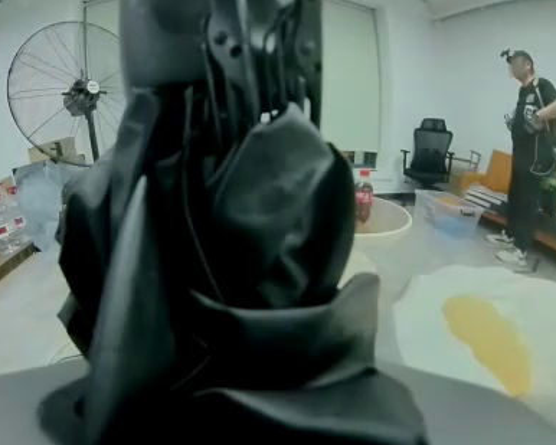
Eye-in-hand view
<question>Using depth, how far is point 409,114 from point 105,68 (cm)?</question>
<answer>My estimate is 368.4 cm.</answer>
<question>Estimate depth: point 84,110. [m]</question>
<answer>Looks like 0.749 m.</answer>
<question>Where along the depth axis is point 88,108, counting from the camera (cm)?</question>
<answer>I'd estimate 75.7 cm.</answer>
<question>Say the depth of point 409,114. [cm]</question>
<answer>It's about 269.8 cm away.</answer>
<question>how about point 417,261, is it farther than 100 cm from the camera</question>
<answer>yes</answer>
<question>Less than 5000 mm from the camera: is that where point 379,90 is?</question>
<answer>yes</answer>
